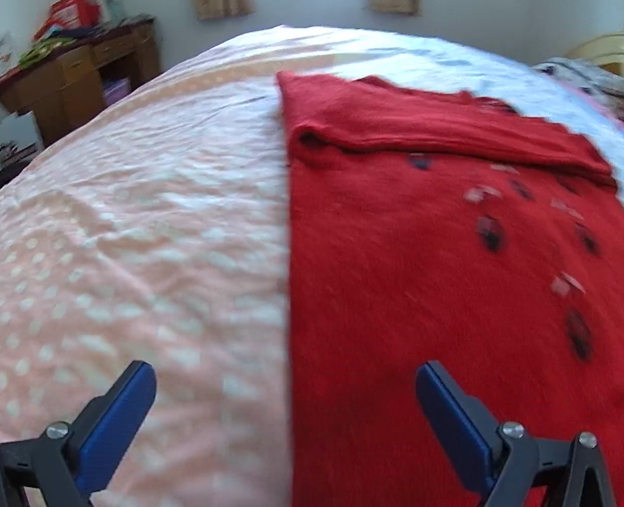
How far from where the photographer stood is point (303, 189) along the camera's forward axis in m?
0.192

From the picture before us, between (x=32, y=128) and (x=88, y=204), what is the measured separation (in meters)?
1.707

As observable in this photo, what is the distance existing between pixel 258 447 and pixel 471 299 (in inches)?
4.72

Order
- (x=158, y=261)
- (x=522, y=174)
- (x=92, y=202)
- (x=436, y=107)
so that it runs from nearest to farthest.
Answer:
(x=158, y=261)
(x=92, y=202)
(x=522, y=174)
(x=436, y=107)

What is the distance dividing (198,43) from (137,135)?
2267 millimetres

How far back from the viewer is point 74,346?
0.117m

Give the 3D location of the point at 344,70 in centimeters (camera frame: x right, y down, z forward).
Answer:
(6.1, -30.7, 46.2)

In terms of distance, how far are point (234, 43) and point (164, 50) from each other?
163.6cm

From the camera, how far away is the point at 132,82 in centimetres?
168.2

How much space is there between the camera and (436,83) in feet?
1.470

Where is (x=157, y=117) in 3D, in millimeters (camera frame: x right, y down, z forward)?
(-168, -156, 297)

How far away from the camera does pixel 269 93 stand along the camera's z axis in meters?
0.347

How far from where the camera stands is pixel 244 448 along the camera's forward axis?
106mm

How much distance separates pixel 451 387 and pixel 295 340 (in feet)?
0.226

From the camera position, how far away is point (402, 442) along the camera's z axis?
0.101 meters

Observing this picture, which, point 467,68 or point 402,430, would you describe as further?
point 467,68

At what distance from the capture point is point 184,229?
17.1 centimetres

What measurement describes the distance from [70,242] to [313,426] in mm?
180

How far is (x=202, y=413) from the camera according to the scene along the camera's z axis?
0.114 metres

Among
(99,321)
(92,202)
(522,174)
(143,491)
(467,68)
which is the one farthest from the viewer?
(467,68)

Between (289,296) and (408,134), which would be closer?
(289,296)

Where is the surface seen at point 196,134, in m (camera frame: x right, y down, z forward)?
(-0.104, -0.111, 0.259)

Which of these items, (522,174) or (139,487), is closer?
(139,487)
